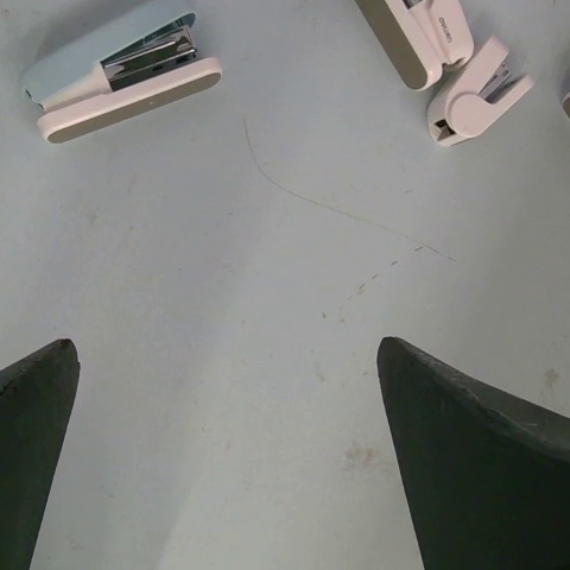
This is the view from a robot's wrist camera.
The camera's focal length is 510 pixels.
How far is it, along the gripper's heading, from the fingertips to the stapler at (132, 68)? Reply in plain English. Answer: Measured along the approach axis, the fingertips are short of the stapler at (132, 68) by 18.2 cm.
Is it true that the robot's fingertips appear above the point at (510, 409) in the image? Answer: Yes.
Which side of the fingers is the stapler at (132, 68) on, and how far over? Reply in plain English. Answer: Lining my fingers up with the stapler at (132, 68) takes a sideways move of 5.2 cm to the left.
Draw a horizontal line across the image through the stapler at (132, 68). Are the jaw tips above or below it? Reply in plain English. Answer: The jaw tips appear below the stapler at (132, 68) in the image.
